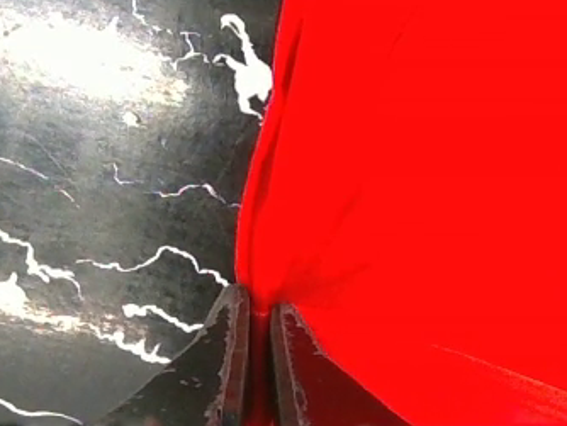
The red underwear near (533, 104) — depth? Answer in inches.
6.2 inches.
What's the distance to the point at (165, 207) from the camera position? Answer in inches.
Depth: 6.3 inches.
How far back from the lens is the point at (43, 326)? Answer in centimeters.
16.5 centimeters from the camera.
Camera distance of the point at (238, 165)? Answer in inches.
Looks like 6.3 inches.
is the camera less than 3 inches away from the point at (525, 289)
no
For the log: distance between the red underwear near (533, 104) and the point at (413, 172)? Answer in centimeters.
About 3.3 centimeters, straight-line.
